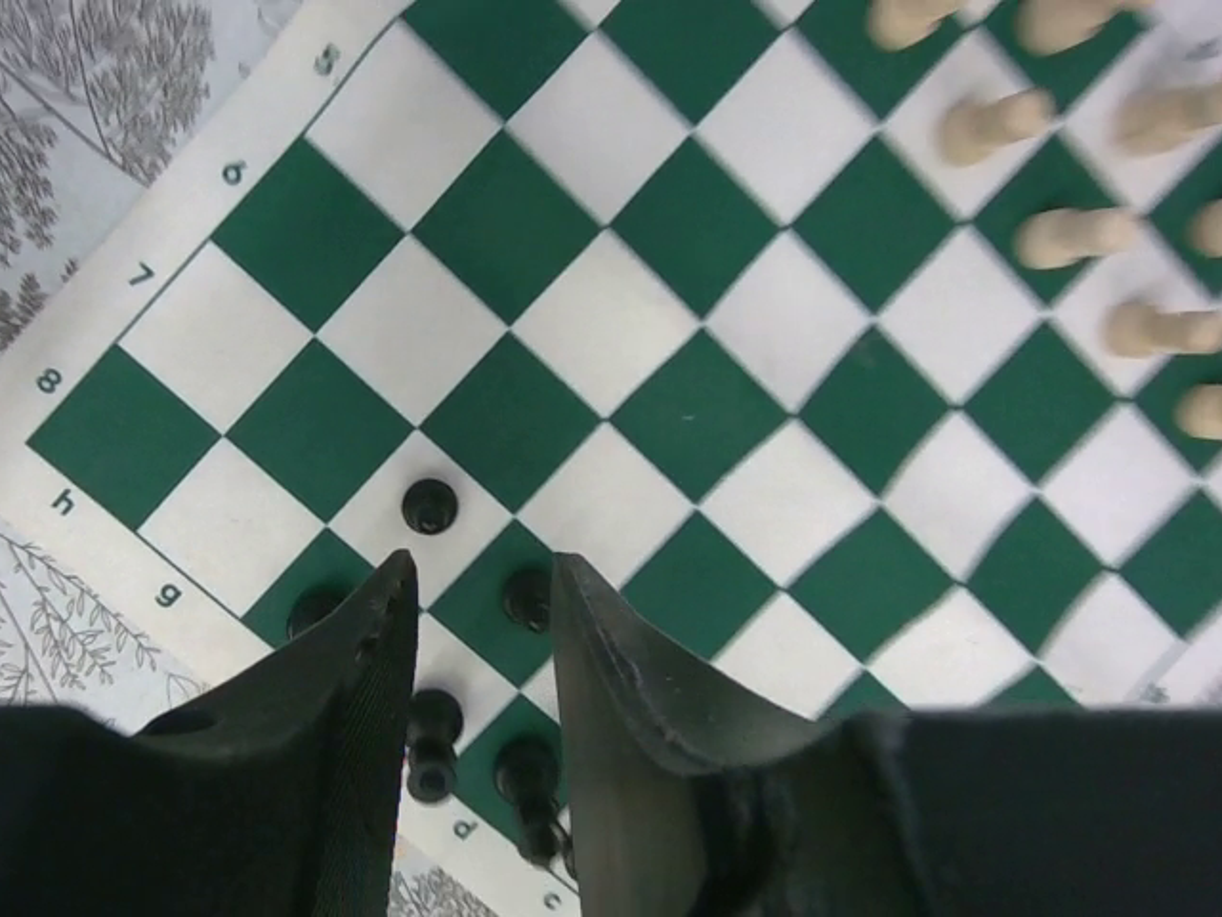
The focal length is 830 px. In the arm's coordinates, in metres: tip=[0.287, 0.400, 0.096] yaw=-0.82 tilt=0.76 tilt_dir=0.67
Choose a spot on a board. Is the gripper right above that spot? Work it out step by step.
Board: at (564, 256)
Where the gripper would land: (467, 499)
Error right in the picture ≈ 0.027 m
Error up in the picture ≈ 0.067 m
Picture right, in the arm's axes = (cos(yaw), sin(yaw)) = (cos(-0.82), sin(-0.82)) = (0.682, -0.731)
Picture up, in the arm's axes = (-sin(yaw), cos(yaw)) = (0.731, 0.682)
Move = error right · picture right + error up · picture up = 0.027 · (0.682, -0.731) + 0.067 · (0.731, 0.682) = (0.067, 0.026) m
New position = tip + move = (0.287, 0.400) + (0.067, 0.026) = (0.354, 0.426) m
Distance to move = √(0.067² + 0.026²) = 0.072 m
Lined up (within 0.02 m)? 0.072 ≥ 0.02, so no
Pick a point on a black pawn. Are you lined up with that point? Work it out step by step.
Black pawn: at (434, 707)
Where the gripper would land: (467, 499)
Error right in the picture ≈ -0.010 m
Error up in the picture ≈ -0.059 m
Picture right, in the arm's axes = (cos(yaw), sin(yaw)) = (cos(-0.82), sin(-0.82)) = (0.682, -0.731)
Picture up, in the arm's axes = (-sin(yaw), cos(yaw)) = (0.731, 0.682)
Move = error right · picture right + error up · picture up = -0.010 · (0.682, -0.731) + (-0.059) · (0.731, 0.682) = (-0.050, -0.033) m
New position = tip + move = (0.287, 0.400) + (-0.050, -0.033) = (0.237, 0.367) m
Distance to move = √((-0.050)² + (-0.033)²) = 0.060 m
Lined up (within 0.02 m)? 0.060 ≥ 0.02, so no
